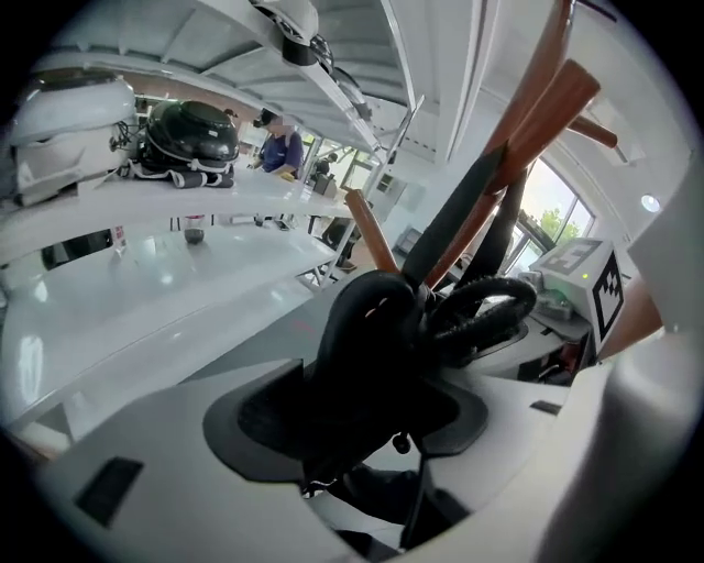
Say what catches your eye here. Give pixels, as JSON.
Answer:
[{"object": "black backpack", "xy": [374, 353]}]

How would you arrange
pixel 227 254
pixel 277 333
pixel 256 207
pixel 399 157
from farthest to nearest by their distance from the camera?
1. pixel 399 157
2. pixel 277 333
3. pixel 227 254
4. pixel 256 207

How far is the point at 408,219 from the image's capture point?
13.362ft

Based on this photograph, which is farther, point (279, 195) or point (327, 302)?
point (327, 302)

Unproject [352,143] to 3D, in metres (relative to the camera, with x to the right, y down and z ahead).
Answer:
(0.001, -0.918, 0.919)

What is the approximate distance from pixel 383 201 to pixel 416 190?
2.983ft

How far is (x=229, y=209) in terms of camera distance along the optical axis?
377 mm

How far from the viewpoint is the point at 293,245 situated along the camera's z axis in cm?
119.6

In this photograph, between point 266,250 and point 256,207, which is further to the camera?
point 266,250

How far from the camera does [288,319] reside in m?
1.108

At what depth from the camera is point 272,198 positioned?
0.522 metres

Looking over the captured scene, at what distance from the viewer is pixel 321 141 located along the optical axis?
1177mm

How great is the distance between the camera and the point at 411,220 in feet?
13.293

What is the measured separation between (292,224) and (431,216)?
3720mm

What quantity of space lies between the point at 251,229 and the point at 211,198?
899 mm

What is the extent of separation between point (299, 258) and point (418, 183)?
414.1cm

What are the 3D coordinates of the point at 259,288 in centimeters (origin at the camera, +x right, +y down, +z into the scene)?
(-45.0, 3.4, 74.3)

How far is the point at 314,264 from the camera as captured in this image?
114.0 cm
